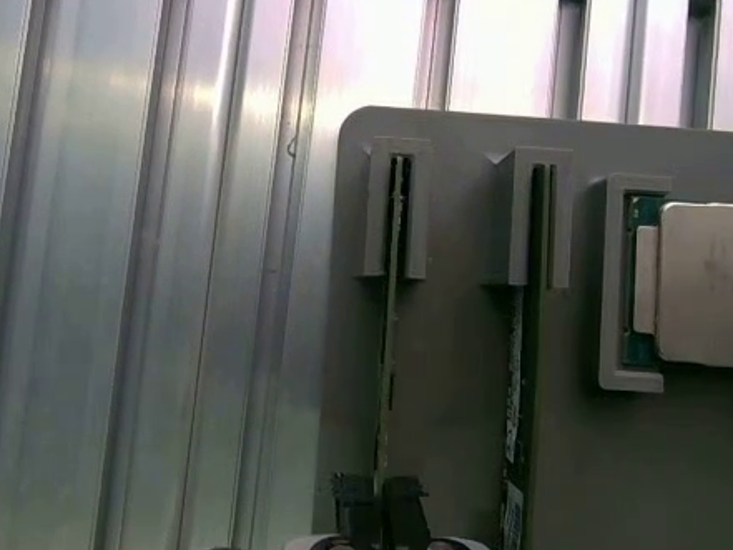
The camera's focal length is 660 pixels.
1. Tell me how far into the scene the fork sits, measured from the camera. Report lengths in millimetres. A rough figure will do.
There isn't a fork in this view.
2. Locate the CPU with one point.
[728, 284]
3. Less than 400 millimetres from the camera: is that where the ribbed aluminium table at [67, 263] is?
Yes
